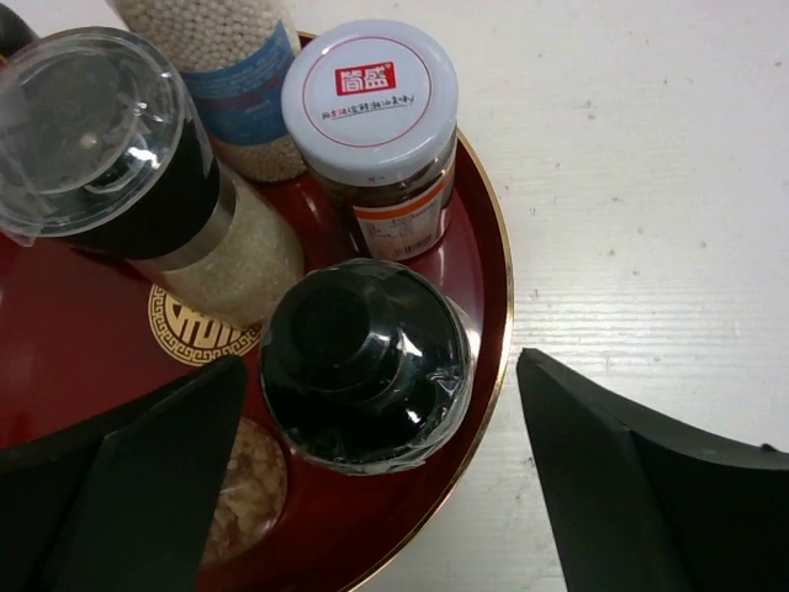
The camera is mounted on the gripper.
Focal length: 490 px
How far is it from the fingertips to the jar at (x=371, y=86)?
a. 9.3 cm
b. 4.7 cm
a.

What's the spacing between the jaw tips and the red tray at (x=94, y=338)?
a. 18.5 cm
b. 11.8 cm
c. 28.9 cm
d. 7.6 cm
a.

